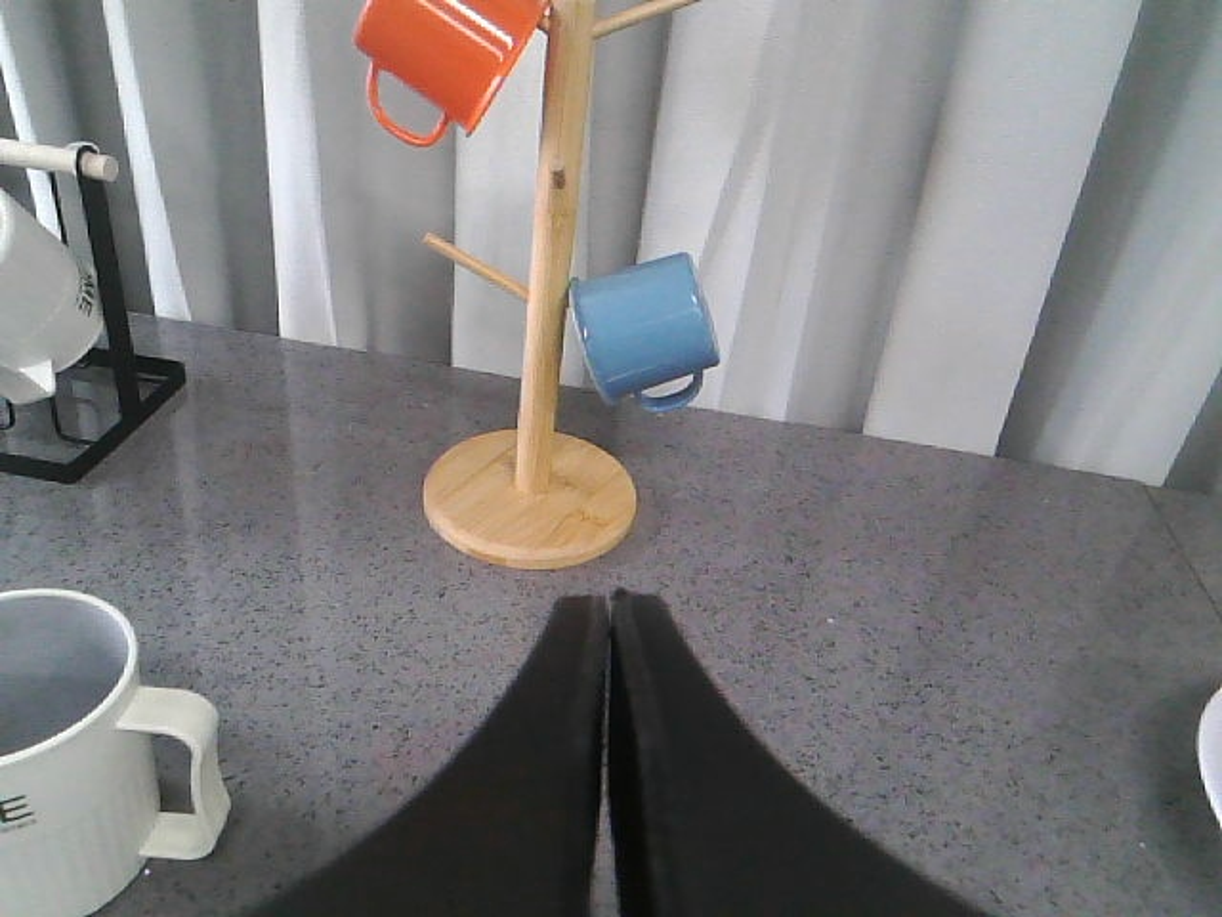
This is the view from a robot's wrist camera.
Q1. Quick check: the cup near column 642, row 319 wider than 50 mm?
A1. yep

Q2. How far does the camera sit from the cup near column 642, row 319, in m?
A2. 0.491

